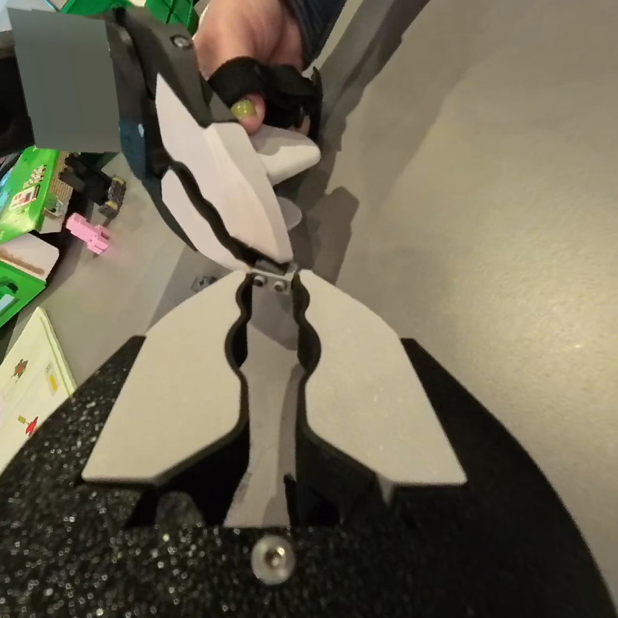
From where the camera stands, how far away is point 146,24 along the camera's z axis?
0.14 m

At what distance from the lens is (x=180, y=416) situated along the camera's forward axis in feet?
0.24

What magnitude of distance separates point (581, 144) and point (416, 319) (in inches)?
3.49

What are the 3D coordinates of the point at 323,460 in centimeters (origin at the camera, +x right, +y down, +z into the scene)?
(0.2, 2.8, 7.1)

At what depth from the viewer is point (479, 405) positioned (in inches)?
3.22

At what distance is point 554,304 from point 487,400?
3.9 cm

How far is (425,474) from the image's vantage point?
0.07 m

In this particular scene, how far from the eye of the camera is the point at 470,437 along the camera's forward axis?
2.95 inches

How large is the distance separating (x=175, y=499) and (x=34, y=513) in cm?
2.2

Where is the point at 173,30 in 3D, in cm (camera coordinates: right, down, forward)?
(-5.3, -10.8, 13.7)

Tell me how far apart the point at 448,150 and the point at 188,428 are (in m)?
0.17

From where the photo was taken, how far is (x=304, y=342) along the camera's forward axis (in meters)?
0.11

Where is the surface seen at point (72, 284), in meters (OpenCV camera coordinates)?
(-0.251, -0.026, 0.365)

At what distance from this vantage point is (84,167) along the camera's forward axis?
1.190 feet

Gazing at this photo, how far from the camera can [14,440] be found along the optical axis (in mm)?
283

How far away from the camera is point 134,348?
0.286ft
